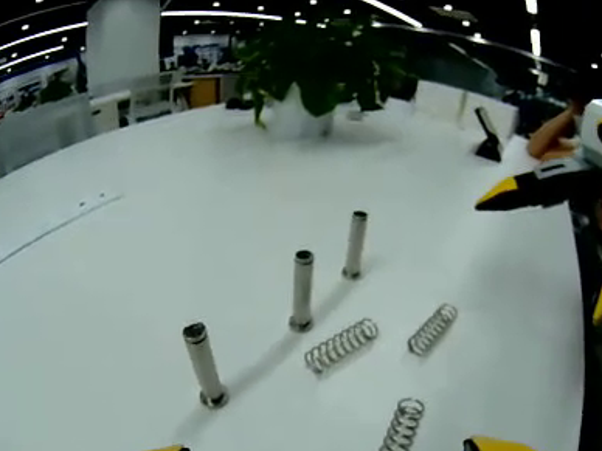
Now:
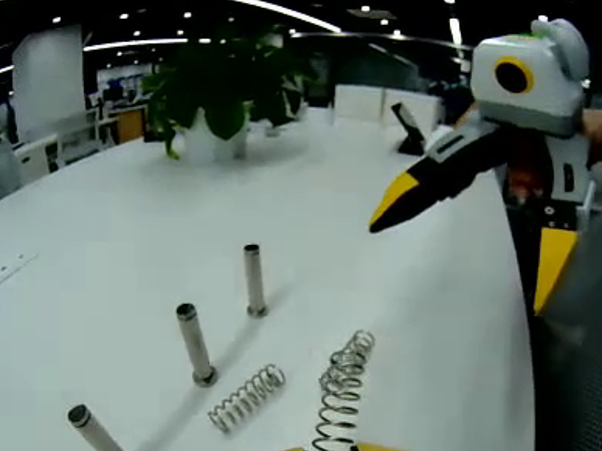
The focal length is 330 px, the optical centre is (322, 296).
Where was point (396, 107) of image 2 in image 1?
[478, 111]
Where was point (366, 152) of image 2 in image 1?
[447, 149]
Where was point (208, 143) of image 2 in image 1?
[297, 117]
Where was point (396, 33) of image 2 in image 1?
[476, 36]
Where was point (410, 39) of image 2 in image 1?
[490, 44]
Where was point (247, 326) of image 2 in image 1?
[340, 285]
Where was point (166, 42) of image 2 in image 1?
[245, 16]
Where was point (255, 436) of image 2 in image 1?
[345, 381]
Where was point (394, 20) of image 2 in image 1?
[476, 23]
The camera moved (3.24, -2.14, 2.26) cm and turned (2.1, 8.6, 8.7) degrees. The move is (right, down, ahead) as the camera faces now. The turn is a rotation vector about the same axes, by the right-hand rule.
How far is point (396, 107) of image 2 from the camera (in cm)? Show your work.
Same point in image 1: (478, 111)
Lens distortion: too large to triangulate
Depth ≈ 74.2 cm
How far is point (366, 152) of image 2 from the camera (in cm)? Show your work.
Same point in image 1: (447, 149)
Lens distortion: too large to triangulate
Depth ≈ 74.1 cm
